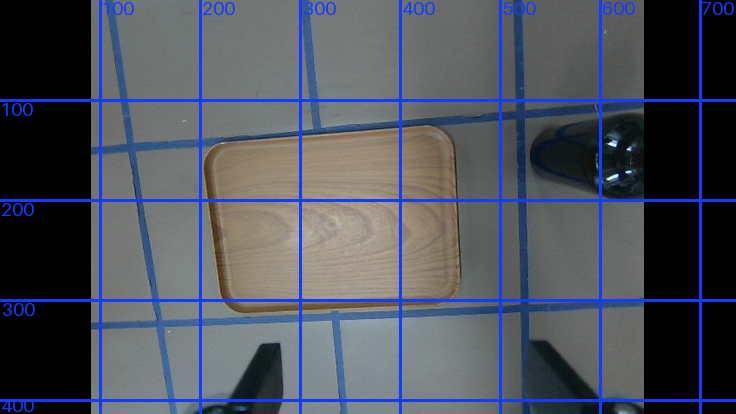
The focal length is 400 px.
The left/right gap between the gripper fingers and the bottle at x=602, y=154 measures seventeen centimetres to the right.
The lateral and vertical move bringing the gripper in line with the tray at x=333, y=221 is six centimetres to the left and zero centimetres up.
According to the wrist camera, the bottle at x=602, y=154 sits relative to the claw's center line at eight centimetres up.
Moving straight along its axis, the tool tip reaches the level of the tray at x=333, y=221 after thirty-five centimetres.
